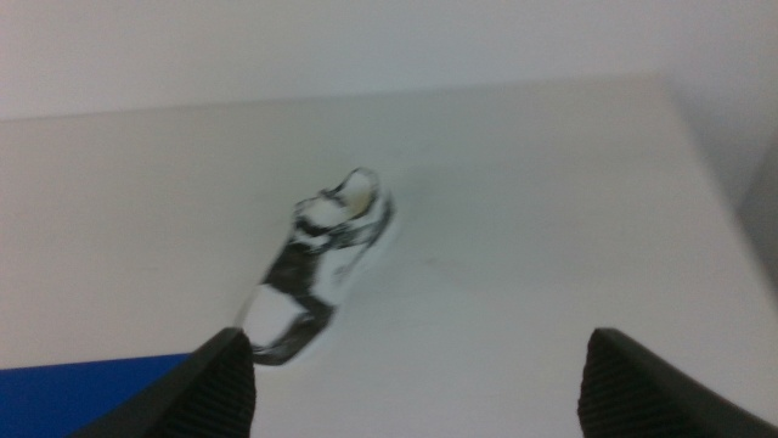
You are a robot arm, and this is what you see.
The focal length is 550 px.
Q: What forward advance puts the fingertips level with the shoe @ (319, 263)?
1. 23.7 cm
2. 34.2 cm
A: 1. 23.7 cm
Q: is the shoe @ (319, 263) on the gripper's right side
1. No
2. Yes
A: 1. No
